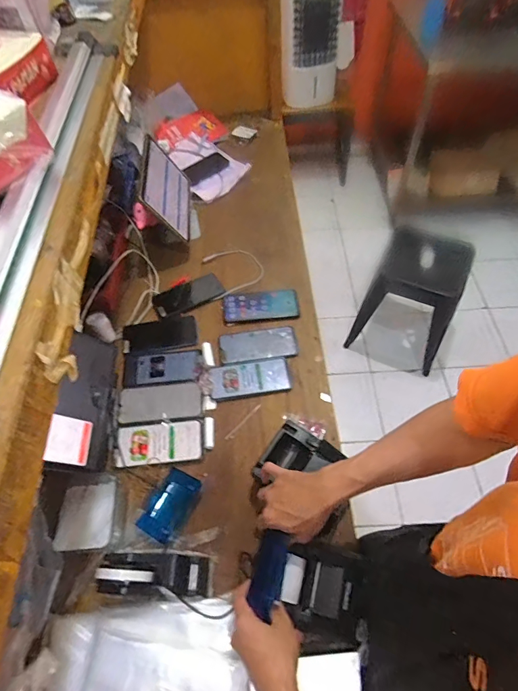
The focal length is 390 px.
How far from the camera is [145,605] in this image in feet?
1.897

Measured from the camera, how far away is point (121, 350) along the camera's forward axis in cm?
82.0

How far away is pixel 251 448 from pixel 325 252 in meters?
1.440

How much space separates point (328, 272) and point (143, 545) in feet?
5.176

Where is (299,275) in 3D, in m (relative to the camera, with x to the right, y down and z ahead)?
(0.096, -0.167, 0.930)

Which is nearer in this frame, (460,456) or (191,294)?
(460,456)

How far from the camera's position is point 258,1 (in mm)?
1020

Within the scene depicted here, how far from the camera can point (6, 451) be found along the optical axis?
1.092 ft

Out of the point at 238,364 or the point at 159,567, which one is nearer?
the point at 159,567

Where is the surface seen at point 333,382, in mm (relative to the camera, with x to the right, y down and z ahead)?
(301, 150, 1582)

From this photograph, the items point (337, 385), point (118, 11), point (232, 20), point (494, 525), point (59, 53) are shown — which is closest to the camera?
point (494, 525)

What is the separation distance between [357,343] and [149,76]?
1.255 m

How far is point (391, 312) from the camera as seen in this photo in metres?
1.698

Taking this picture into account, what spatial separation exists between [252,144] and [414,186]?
0.943 meters

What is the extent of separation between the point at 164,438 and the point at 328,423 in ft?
1.001

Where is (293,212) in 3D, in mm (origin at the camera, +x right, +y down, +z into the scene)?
(90, -345, 1009)

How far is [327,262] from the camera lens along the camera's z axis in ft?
6.386

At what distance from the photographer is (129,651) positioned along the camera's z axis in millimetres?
526

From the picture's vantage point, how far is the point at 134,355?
2.683 ft

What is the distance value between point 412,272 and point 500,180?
2.397 feet

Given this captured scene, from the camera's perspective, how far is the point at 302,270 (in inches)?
37.05

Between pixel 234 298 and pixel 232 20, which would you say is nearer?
pixel 234 298

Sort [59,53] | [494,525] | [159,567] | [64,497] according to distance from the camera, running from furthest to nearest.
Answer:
1. [59,53]
2. [64,497]
3. [159,567]
4. [494,525]
